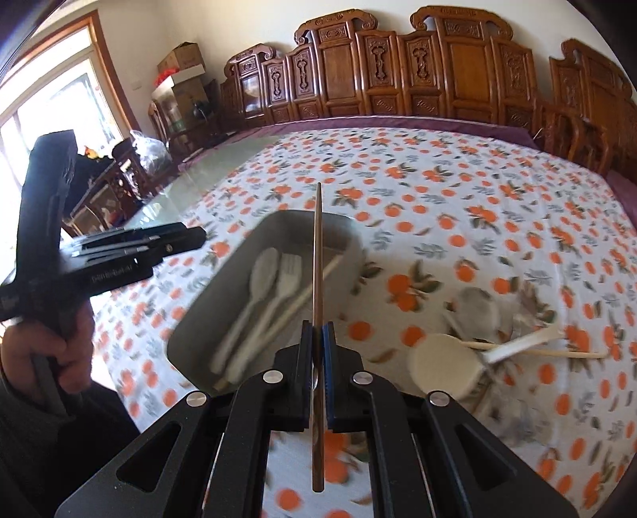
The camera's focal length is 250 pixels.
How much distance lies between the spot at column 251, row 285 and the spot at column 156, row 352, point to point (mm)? 159 millimeters.
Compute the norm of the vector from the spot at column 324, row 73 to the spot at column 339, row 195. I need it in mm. 1230 millimeters.
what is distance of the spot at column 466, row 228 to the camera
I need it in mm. 266 millimeters.
